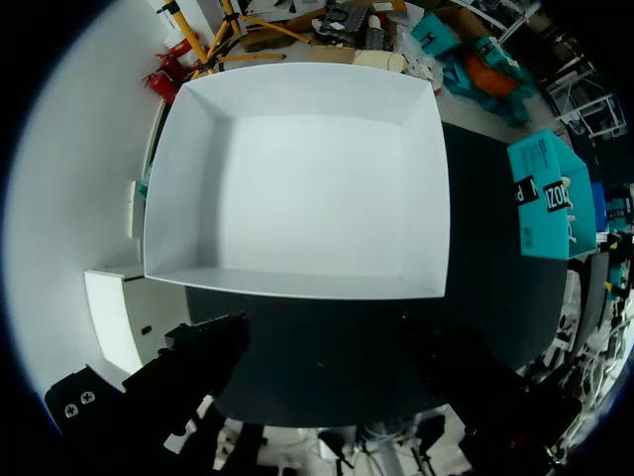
From the lens, the point at (474, 185) is about 35 centimeters away.
The point at (346, 288) has a depth from the camera of 26 centimeters.
The estimated depth of the point at (442, 100) from the camera is 111 centimeters.
Seen from the camera, the point at (440, 251) lies at a depth of 22 centimeters.
The distance from the point at (442, 100) to the point at (427, 256) is 158 centimeters.
From where the picture was taken, the point at (427, 256) is about 25 centimeters away.
